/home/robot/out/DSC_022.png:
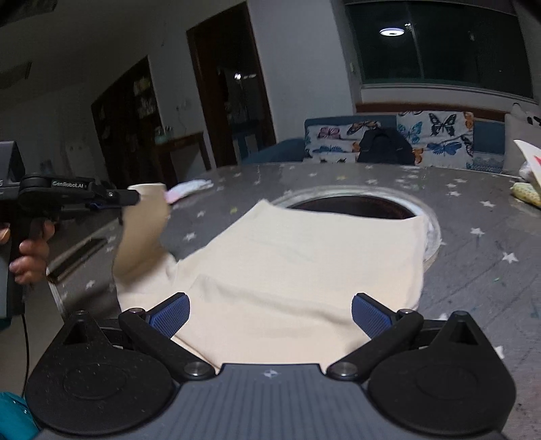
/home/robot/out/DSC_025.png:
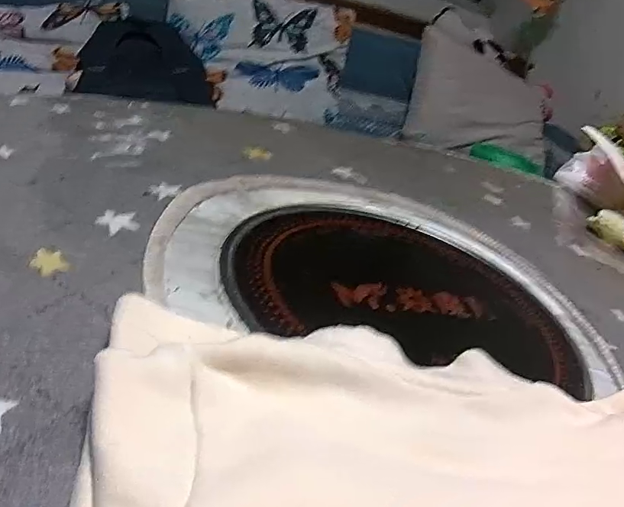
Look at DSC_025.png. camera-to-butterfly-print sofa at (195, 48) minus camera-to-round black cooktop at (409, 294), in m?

Approx. 1.331m

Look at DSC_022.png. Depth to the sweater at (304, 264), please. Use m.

Approx. 0.286m

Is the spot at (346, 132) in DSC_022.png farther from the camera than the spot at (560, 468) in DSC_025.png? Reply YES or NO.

YES

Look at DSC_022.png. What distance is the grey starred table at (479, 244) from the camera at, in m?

Approx. 0.238m

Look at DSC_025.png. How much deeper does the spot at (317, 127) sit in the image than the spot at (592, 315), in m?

Approx. 0.201m

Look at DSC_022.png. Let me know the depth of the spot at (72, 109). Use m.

Approx. 3.131m

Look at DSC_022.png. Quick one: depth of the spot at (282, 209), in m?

Approx. 0.433m

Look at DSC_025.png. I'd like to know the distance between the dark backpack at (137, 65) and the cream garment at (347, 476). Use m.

Approx. 1.479m

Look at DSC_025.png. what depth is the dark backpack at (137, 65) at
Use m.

Approx. 1.439m

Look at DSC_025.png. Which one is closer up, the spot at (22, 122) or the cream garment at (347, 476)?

The cream garment at (347, 476)

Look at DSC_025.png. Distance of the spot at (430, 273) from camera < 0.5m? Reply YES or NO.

YES

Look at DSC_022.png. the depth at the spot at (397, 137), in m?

Approx. 1.386m

